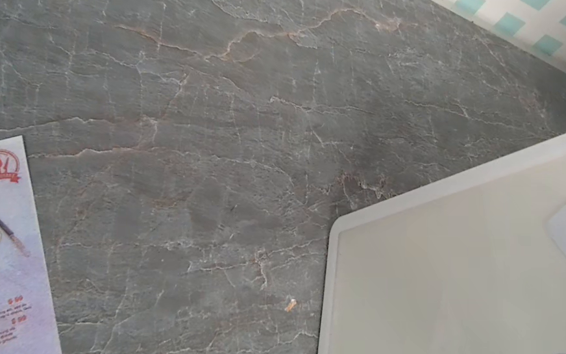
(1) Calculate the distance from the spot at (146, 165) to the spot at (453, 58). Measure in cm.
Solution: 31.8 cm
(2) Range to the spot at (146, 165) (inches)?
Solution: 11.7 in
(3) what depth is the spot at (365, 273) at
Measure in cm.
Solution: 27.6 cm
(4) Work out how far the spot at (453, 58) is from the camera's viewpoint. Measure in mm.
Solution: 431 mm
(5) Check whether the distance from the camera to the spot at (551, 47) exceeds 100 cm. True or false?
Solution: false
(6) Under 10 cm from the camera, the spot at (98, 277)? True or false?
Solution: false
